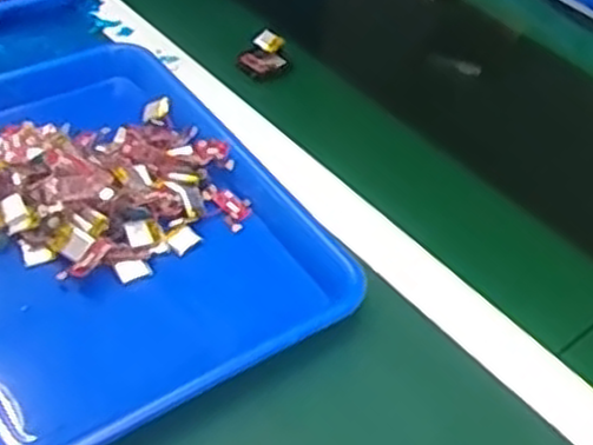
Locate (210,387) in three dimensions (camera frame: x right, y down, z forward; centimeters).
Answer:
(-4.6, 8.9, 48.1)

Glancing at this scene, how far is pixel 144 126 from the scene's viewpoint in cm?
63.4

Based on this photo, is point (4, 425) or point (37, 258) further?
point (37, 258)

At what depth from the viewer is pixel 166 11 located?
1829 millimetres

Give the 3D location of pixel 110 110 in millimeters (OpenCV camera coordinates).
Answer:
(-153, -94, 720)

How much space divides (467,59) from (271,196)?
0.85 m

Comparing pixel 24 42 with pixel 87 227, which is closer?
pixel 87 227

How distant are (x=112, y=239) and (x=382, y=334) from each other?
0.18 meters

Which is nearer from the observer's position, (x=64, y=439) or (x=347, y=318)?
(x=64, y=439)

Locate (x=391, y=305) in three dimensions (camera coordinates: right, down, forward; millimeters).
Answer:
(60, 51, 538)

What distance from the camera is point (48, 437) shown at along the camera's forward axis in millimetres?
469

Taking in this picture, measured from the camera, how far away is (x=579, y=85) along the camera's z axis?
1.28 meters

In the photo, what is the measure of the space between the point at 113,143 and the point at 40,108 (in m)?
0.09

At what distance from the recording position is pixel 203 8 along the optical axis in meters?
1.90

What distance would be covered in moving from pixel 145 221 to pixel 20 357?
0.11 m

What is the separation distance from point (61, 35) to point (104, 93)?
8.6cm

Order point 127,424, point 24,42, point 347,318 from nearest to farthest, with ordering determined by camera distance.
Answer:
point 127,424
point 347,318
point 24,42

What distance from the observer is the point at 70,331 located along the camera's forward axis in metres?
0.55

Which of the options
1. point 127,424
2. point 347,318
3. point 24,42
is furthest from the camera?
point 24,42

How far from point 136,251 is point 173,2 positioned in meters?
1.37

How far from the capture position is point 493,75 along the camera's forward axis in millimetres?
1379

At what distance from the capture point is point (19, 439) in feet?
1.54

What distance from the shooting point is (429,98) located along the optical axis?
1.42 metres
